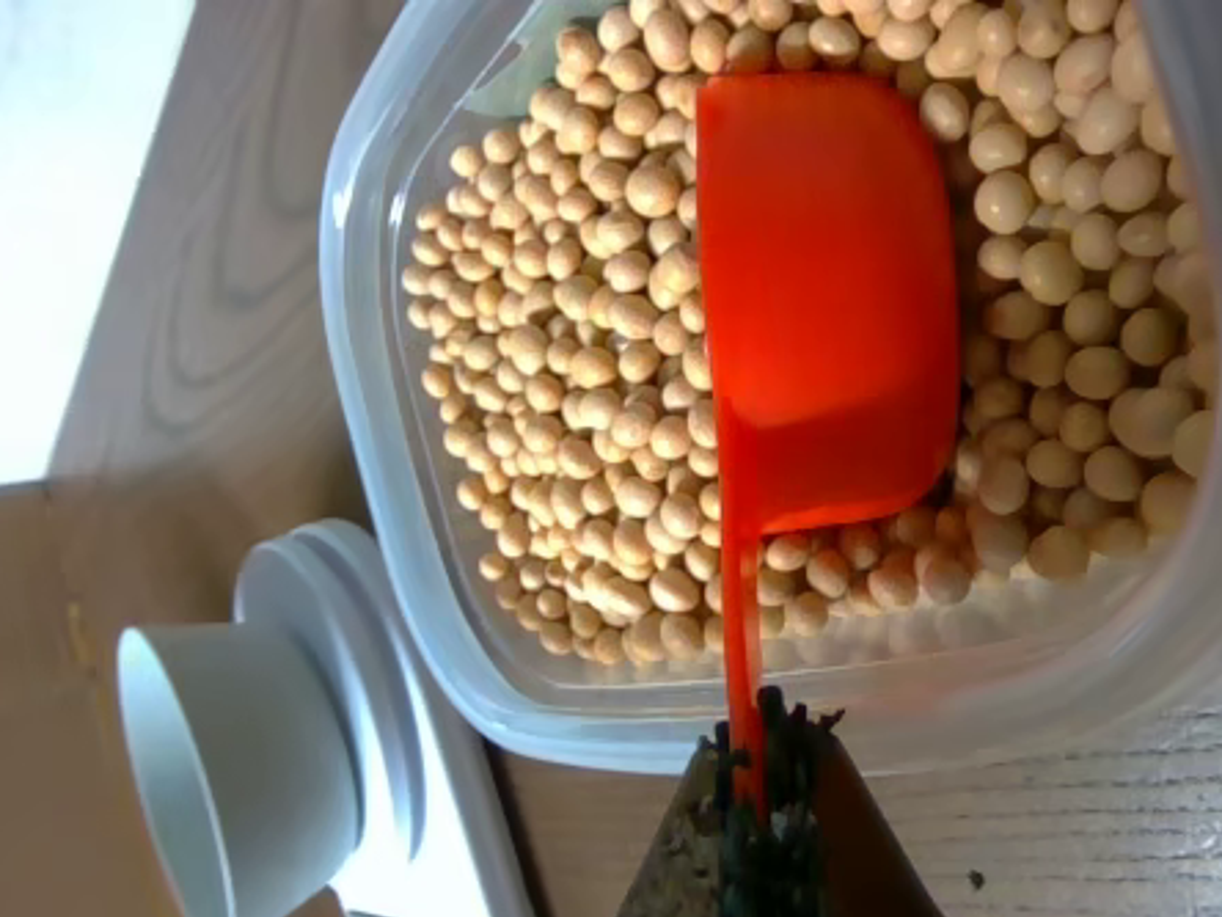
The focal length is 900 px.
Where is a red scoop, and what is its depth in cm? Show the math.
Pixel: (824, 304)
Endpoints: (719, 452), (952, 437)
Size in the image = sqrt((952 - 719)^2 + (452 - 437)^2) = 233 px
True size: about 2.9 cm
Depth = focal length * true size / size in the image = 900 * 2.9 / 233 = 11.2 cm
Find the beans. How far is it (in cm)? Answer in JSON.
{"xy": [565, 414], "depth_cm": 15.7}
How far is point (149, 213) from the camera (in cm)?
49.9
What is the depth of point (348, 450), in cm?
36.4
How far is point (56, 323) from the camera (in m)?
0.635
